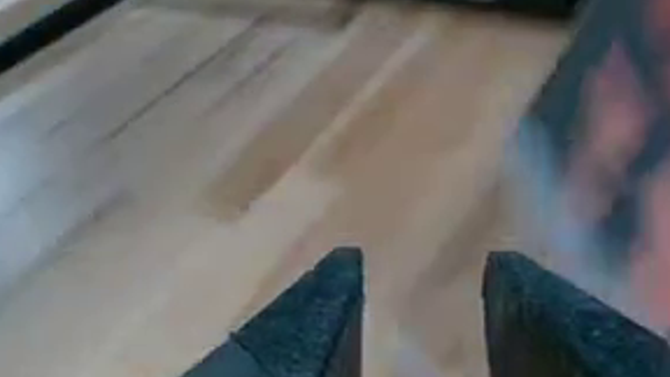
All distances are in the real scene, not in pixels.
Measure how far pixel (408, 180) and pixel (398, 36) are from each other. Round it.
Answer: approximately 19 cm
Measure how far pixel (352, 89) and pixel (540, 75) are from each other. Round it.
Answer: approximately 13 cm
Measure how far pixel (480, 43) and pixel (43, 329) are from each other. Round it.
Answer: approximately 36 cm
